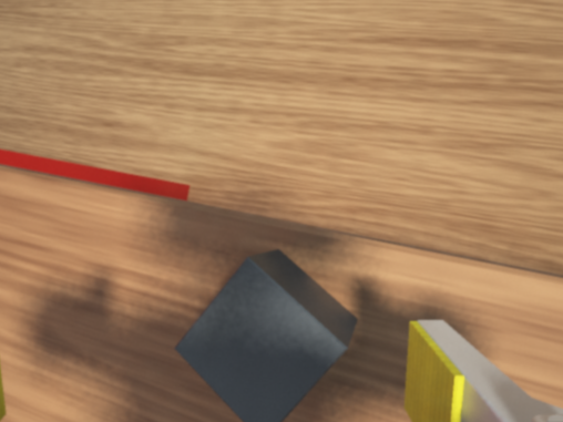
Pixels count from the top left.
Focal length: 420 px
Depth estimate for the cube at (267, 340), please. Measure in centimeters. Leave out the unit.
12.6
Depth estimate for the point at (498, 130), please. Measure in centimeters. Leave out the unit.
90.5
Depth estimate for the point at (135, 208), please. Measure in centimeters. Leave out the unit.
18.3
